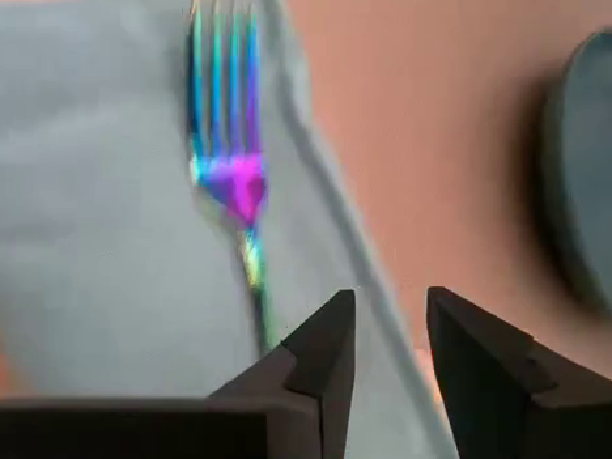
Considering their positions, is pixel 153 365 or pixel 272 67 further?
pixel 272 67

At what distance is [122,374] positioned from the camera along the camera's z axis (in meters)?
0.14

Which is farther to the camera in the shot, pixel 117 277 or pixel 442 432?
pixel 442 432

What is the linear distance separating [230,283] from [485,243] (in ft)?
0.44

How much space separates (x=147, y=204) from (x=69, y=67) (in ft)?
0.16

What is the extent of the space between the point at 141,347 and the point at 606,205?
27.0 cm

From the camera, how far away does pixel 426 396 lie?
0.18 meters

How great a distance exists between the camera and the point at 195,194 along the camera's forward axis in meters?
0.15

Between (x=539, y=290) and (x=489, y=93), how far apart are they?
0.379 ft

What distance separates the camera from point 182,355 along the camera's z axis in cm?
14.3

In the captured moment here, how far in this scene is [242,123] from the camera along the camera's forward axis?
16.3 cm

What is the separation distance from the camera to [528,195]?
0.761ft

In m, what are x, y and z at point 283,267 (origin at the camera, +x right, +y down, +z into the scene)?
(-0.008, 0.014, 0.162)

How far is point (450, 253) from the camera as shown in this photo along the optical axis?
20.0 centimetres

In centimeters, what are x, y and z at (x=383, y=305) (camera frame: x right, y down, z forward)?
(3.4, 3.3, 18.0)

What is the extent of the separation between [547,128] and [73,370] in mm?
240

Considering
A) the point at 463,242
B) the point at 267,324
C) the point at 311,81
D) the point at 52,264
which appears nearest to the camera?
the point at 52,264

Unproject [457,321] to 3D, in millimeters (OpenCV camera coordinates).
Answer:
(30, 18, 80)

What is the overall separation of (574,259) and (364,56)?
0.15 m

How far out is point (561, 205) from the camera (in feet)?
0.67

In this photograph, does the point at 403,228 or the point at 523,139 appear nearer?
the point at 403,228

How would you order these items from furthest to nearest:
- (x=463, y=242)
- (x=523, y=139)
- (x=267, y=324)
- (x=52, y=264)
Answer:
(x=523, y=139) > (x=463, y=242) > (x=267, y=324) > (x=52, y=264)

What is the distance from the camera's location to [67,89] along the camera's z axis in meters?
0.14
